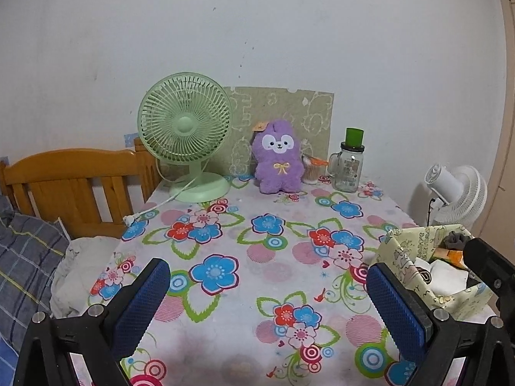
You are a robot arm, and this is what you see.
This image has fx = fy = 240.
### Suppose a bug flipped the camera feed horizontally. Would the green desk fan then show up to the right or left of the purple plush toy?
right

### Would a person facing the camera need to reach to their left to get the wooden headboard at 64,192?
no

### Does the green desk fan sit sideways between the purple plush toy and the image's right edge?
no

### Suppose two copies of the box at 423,242 slid sideways at the same speed in opposite directions. Which way, right or left, is the one that exits the photo first going?
right

